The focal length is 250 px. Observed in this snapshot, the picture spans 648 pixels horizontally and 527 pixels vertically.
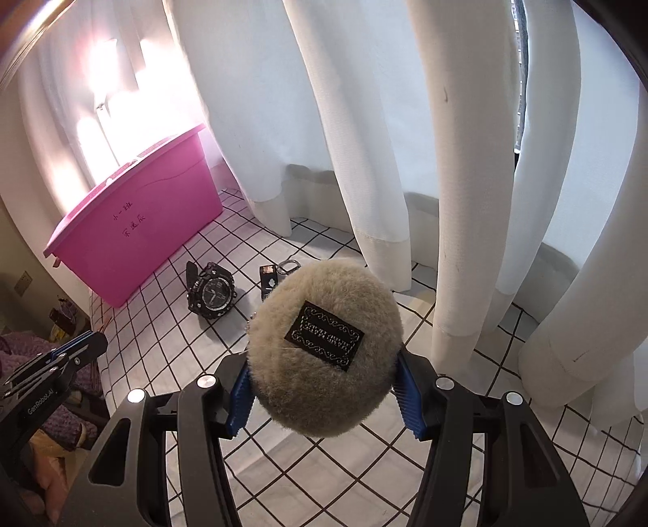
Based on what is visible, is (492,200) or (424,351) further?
(424,351)

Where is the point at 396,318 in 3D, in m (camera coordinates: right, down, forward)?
(0.030, 0.018, 0.099)

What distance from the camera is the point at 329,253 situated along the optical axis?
32.3cm

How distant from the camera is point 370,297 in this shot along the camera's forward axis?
0.315 ft

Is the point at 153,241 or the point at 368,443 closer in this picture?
the point at 368,443

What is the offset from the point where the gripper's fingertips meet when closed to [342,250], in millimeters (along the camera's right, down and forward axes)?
(22, -69, 193)

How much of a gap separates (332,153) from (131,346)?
375 millimetres

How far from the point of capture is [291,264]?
32.4 cm

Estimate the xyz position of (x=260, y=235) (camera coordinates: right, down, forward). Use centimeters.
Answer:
(-10.1, -6.3, 38.1)

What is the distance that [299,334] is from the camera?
86 millimetres

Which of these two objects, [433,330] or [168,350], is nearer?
[433,330]

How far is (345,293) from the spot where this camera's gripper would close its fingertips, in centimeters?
4.7

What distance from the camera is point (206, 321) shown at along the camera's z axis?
0.287 metres

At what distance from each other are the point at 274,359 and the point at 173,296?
326 millimetres

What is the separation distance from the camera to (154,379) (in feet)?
0.787

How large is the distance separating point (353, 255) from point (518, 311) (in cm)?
21.4

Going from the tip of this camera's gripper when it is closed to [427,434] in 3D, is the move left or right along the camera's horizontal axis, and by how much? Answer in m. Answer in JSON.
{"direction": "right", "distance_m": 0.030}

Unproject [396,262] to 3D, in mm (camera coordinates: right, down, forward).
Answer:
(70, -13, 235)

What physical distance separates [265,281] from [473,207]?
249 mm

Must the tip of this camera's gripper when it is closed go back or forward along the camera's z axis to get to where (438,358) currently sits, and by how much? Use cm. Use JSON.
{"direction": "forward", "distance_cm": 5.2}

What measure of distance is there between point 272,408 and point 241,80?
322 millimetres

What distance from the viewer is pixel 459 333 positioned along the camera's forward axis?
0.477 feet

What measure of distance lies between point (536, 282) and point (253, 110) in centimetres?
36.8

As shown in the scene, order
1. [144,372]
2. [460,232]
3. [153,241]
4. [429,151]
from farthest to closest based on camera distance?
[153,241] > [144,372] > [429,151] > [460,232]

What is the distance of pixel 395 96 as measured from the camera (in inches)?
6.86

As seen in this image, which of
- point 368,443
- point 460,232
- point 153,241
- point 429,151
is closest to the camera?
point 460,232

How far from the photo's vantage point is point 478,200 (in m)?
0.084
